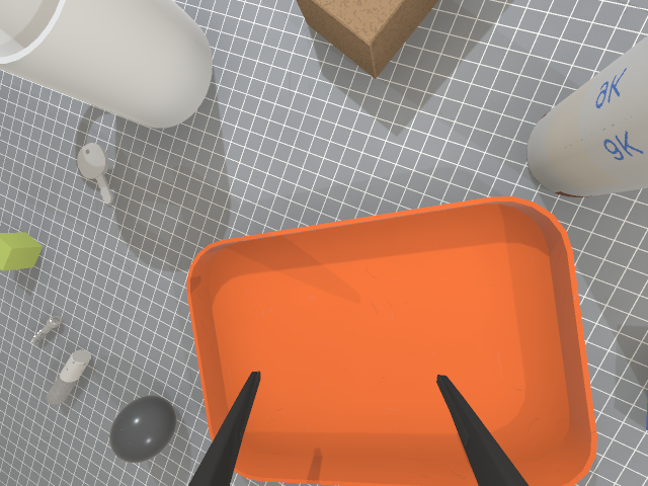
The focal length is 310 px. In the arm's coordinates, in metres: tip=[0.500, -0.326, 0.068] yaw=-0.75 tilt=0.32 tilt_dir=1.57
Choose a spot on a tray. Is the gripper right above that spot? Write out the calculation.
Tray: pixel (388, 339)
Where the gripper would land: (360, 341)
Offset right in the image ≈ 0.018 m
Offset up in the image ≈ 0.003 m
Image right, in the arm's axes = (cos(yaw), sin(yaw)) = (cos(-0.75), sin(-0.75)) = (0.732, -0.682)
Image up, in the arm's axes = (-sin(yaw), cos(yaw)) = (0.682, 0.732)
Move = offset right × image right + offset up × image up = 0.018 × (0.732, -0.682) + 0.003 × (0.682, 0.732) = (0.015, -0.010) m
Goal = tip + move = (0.500, -0.326) + (0.015, -0.010) = (0.515, -0.336) m
Length of the move = √(0.015² + (-0.010)²) = 0.018 m
Lined up (within 0.02 m)? 0.018 < 0.02, so yes
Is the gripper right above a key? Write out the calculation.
Key: pixel (95, 167)
Where the gripper would land: (360, 341)
Offset right in the image ≈ -0.214 m
Offset up in the image ≈ 0.122 m
Image right, in the arm's axes = (cos(yaw), sin(yaw)) = (cos(-0.75), sin(-0.75)) = (0.732, -0.682)
Image up, in the arm's axes = (-sin(yaw), cos(yaw)) = (0.682, 0.732)
Move = offset right × image right + offset up × image up = -0.214 × (0.732, -0.682) + 0.122 × (0.682, 0.732) = (-0.073, 0.235) m
Goal = tip + move = (0.500, -0.326) + (-0.073, 0.235) = (0.427, -0.091) m
Length of the move = √((-0.073)² + 0.235²) = 0.246 m
Lined up (within 0.02 m)? 0.246 ≥ 0.02, so no
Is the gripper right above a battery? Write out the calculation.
Battery: pixel (68, 377)
Where the gripper would land: (360, 341)
Offset right in the image ≈ -0.239 m
Offset up in the image ≈ -0.050 m
Image right, in the arm's axes = (cos(yaw), sin(yaw)) = (cos(-0.75), sin(-0.75)) = (0.732, -0.682)
Image up, in the arm's axes = (-sin(yaw), cos(yaw)) = (0.682, 0.732)
Move = offset right × image right + offset up × image up = -0.239 × (0.732, -0.682) + (-0.050) × (0.682, 0.732) = (-0.209, 0.126) m
Goal = tip + move = (0.500, -0.326) + (-0.209, 0.126) = (0.291, -0.200) m
Length of the move = √((-0.209)² + 0.126²) = 0.244 m
Lined up (within 0.02 m)? 0.244 ≥ 0.02, so no
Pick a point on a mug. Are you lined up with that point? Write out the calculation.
Mug: pixel (110, 55)
Where the gripper would land: (360, 341)
Offset right in the image ≈ -0.121 m
Offset up in the image ≈ 0.162 m
Image right, in the arm's axes = (cos(yaw), sin(yaw)) = (cos(-0.75), sin(-0.75)) = (0.732, -0.682)
Image up, in the arm's axes = (-sin(yaw), cos(yaw)) = (0.682, 0.732)
Move = offset right × image right + offset up × image up = -0.121 × (0.732, -0.682) + 0.162 × (0.682, 0.732) = (0.022, 0.201) m
Goal = tip + move = (0.500, -0.326) + (0.022, 0.201) = (0.522, -0.125) m
Length of the move = √(0.022² + 0.201²) = 0.202 m
Lined up (within 0.02 m)? 0.202 ≥ 0.02, so no
